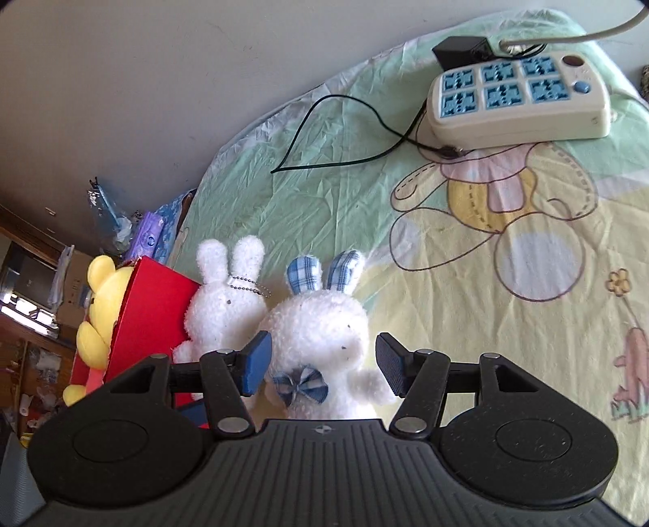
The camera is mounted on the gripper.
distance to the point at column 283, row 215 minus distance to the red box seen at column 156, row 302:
10.7 cm
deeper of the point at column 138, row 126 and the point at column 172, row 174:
the point at column 172, row 174
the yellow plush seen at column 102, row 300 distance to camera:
22.2 cm
